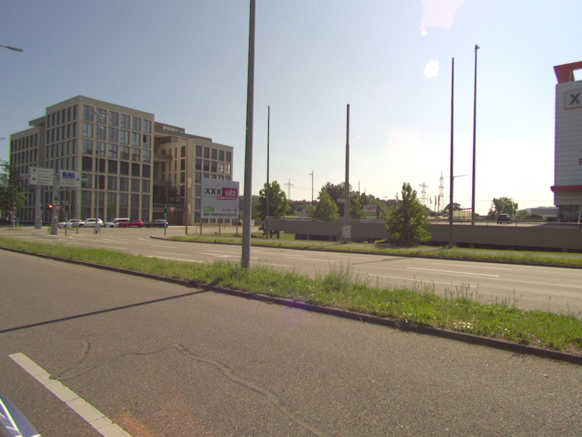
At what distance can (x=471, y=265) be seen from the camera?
14.9m

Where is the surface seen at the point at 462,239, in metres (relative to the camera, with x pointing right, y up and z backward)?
(12.51, -1.47, -27.42)

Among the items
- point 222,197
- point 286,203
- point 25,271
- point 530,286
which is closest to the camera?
point 530,286

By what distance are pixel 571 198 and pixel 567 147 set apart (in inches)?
346

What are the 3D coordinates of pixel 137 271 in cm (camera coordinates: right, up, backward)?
(-392, -132, -997)

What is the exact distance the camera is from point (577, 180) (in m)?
64.8

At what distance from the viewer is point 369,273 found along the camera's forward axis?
37.4ft

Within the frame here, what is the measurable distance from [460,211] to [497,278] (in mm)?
72794

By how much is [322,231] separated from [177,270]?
26487 mm

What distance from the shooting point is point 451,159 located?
22799 mm

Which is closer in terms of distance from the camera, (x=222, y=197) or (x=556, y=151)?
(x=222, y=197)

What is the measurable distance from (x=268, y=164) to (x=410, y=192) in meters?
13.0

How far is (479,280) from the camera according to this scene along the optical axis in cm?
996

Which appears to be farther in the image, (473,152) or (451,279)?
(473,152)

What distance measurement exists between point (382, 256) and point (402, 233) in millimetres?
6649

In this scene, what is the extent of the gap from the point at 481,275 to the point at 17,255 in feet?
58.6

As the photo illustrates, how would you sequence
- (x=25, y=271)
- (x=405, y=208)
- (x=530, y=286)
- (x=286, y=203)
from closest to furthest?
(x=530, y=286) < (x=25, y=271) < (x=405, y=208) < (x=286, y=203)

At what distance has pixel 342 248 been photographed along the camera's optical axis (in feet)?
75.0

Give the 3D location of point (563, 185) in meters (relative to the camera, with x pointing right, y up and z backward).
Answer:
(48.44, 5.68, -66.11)

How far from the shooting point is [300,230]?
37.1 metres

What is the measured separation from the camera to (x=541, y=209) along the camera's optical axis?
77.1m

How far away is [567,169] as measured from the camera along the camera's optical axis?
216 feet
